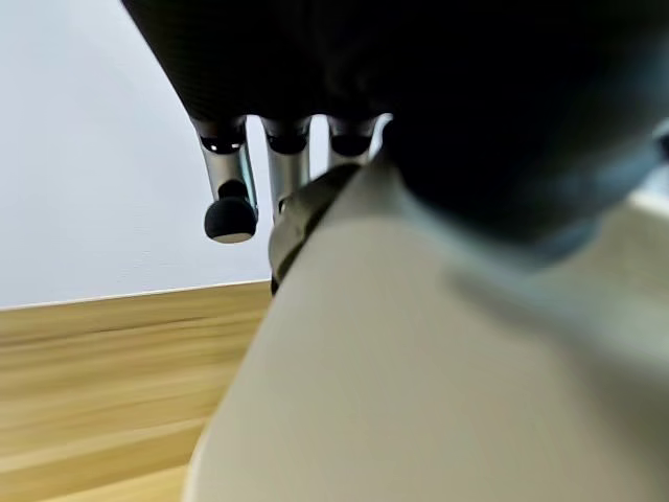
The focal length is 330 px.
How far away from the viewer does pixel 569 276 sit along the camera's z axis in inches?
3.11

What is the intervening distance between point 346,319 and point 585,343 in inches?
2.27

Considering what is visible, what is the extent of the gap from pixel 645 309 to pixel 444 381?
6.2cm

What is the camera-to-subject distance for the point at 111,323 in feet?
0.377

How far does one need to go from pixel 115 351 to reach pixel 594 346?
0.469 feet

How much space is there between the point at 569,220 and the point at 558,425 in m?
0.044

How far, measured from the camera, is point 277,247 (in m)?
0.089

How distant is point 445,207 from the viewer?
2.97 inches

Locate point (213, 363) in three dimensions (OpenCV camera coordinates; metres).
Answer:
(-0.047, 0.035, 0.122)

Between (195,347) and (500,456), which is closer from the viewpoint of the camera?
(500,456)

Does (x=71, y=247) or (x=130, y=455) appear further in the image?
(x=71, y=247)

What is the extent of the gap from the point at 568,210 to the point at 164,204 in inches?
6.94

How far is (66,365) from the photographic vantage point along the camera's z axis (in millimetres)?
108

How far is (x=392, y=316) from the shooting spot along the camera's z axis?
73mm

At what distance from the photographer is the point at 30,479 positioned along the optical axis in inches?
3.83

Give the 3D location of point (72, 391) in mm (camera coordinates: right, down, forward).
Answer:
(-88, 39, 106)

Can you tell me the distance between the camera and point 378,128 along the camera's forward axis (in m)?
0.087

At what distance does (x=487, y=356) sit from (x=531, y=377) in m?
0.010

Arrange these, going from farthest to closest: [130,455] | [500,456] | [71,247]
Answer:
[71,247] > [130,455] > [500,456]

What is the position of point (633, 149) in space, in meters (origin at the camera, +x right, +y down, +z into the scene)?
(0.055, -0.023, 0.061)

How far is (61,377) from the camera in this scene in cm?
10.7

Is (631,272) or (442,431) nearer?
(442,431)

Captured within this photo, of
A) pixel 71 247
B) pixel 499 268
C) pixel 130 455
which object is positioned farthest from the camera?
pixel 71 247
